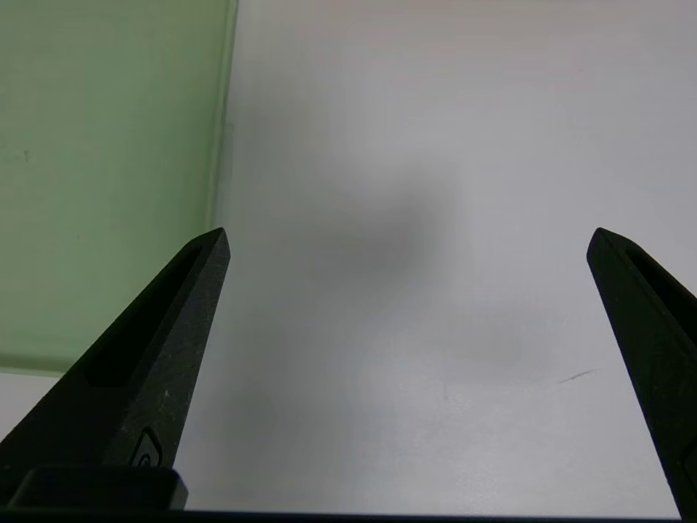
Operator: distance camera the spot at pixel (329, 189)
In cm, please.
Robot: 25.6 cm
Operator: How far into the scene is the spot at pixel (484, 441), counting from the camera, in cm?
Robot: 24.0 cm
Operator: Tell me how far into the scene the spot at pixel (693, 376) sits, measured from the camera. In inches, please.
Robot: 2.9 in
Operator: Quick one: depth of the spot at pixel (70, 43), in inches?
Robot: 10.5 in
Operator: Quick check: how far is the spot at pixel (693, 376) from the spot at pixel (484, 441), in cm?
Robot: 18.3 cm
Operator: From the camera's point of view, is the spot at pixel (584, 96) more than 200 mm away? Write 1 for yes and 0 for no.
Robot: 1
